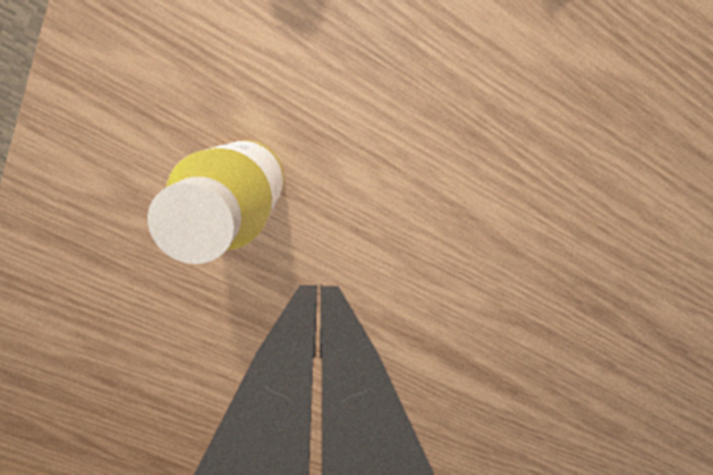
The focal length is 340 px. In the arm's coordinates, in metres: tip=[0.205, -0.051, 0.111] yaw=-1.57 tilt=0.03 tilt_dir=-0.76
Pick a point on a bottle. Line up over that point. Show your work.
Bottle: at (210, 207)
Where the gripper would land: (316, 210)
Offset right in the image ~ -0.039 m
Offset up in the image ~ 0.029 m
Image right, in the arm's axes = (cos(yaw), sin(yaw)) = (cos(-1.57), sin(-1.57)) = (0.001, -1.000)
Image up, in the arm's axes = (-sin(yaw), cos(yaw)) = (1.000, 0.001)
Move = offset right * image right + offset up * image up = -0.039 * (0.001, -1.000) + 0.029 * (1.000, 0.001) = (0.029, 0.039) m
Target = tip + move = (0.205, -0.051) + (0.029, 0.039) = (0.234, -0.012) m
Length of the move = sqrt(0.029**2 + 0.039**2) = 0.049 m
Lined up already (within 0.02 m)? 0.049 >= 0.02, so no
